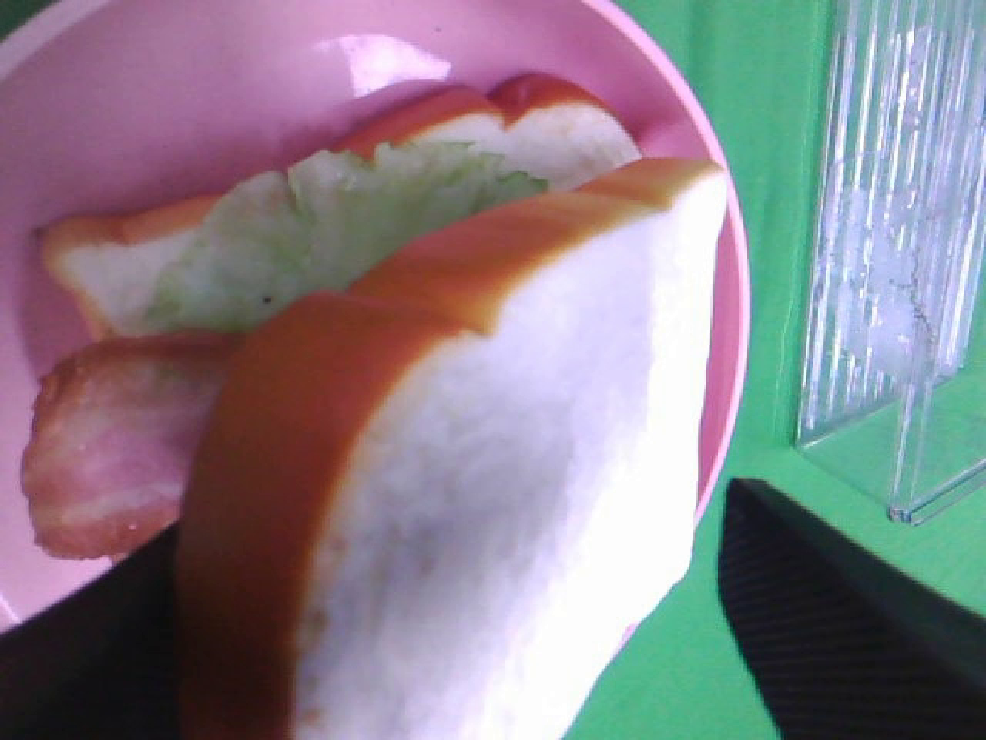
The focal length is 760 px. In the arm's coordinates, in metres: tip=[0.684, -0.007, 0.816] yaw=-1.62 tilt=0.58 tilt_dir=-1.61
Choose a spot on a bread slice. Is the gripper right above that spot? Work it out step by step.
Bread slice: pixel (552, 131)
Where the gripper would land: (489, 536)
Offset right in the picture ≈ 0.052 m
Offset up in the picture ≈ 0.056 m
Picture right, in the arm's axes = (cos(yaw), sin(yaw)) = (cos(-1.62), sin(-1.62)) = (-0.049, -0.999)
Picture up, in the arm's axes = (-sin(yaw), cos(yaw)) = (0.999, -0.049)
Move = offset right · picture right + offset up · picture up = 0.052 · (-0.049, -0.999) + 0.056 · (0.999, -0.049) = (0.053, -0.055) m
Target = tip + move = (0.684, -0.007) + (0.053, -0.055) = (0.737, -0.062) m
Distance to move = √(0.053² + (-0.055)²) = 0.076 m
Lined up (within 0.02 m)? 0.076 ≥ 0.02, so no
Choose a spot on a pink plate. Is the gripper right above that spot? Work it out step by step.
Pink plate: pixel (139, 104)
Where the gripper would land: (489, 536)
Offset right in the picture ≈ -0.029 m
Offset up in the picture ≈ 0.062 m
Picture right, in the arm's axes = (cos(yaw), sin(yaw)) = (cos(-1.62), sin(-1.62)) = (-0.049, -0.999)
Picture up, in the arm's axes = (-sin(yaw), cos(yaw)) = (0.999, -0.049)
Move = offset right · picture right + offset up · picture up = -0.029 · (-0.049, -0.999) + 0.062 · (0.999, -0.049) = (0.063, 0.026) m
Target = tip + move = (0.684, -0.007) + (0.063, 0.026) = (0.747, 0.019) m
Distance to move = √(0.063² + 0.026²) = 0.068 m
Lined up (within 0.02 m)? 0.068 ≥ 0.02, so no
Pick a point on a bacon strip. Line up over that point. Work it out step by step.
Bacon strip: pixel (120, 409)
Where the gripper would land: (489, 536)
Offset right in the picture ≈ -0.044 m
Offset up in the picture ≈ 0.013 m
Picture right, in the arm's axes = (cos(yaw), sin(yaw)) = (cos(-1.62), sin(-1.62)) = (-0.049, -0.999)
Picture up, in the arm's axes = (-sin(yaw), cos(yaw)) = (0.999, -0.049)
Move = offset right · picture right + offset up · picture up = -0.044 · (-0.049, -0.999) + 0.013 · (0.999, -0.049) = (0.015, 0.043) m
Target = tip + move = (0.684, -0.007) + (0.015, 0.043) = (0.699, 0.036) m
Distance to move = √(0.015² + 0.043²) = 0.046 m
Already lined up (within 0.02 m)? 0.046 ≥ 0.02, so no
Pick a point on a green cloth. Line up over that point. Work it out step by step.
Green cloth: pixel (751, 54)
Where the gripper would land: (489, 536)
Offset right in the picture ≈ 0.147 m
Offset up in the picture ≈ 0.072 m
Picture right, in the arm's axes = (cos(yaw), sin(yaw)) = (cos(-1.62), sin(-1.62)) = (-0.049, -0.999)
Picture up, in the arm's axes = (-sin(yaw), cos(yaw)) = (0.999, -0.049)
Move = offset right · picture right + offset up · picture up = 0.147 · (-0.049, -0.999) + 0.072 · (0.999, -0.049) = (0.065, -0.150) m
Target = tip + move = (0.684, -0.007) + (0.065, -0.150) = (0.749, -0.157) m
Distance to move = √(0.065² + (-0.150)²) = 0.163 m
Already lined up (within 0.02 m)? 0.163 ≥ 0.02, so no
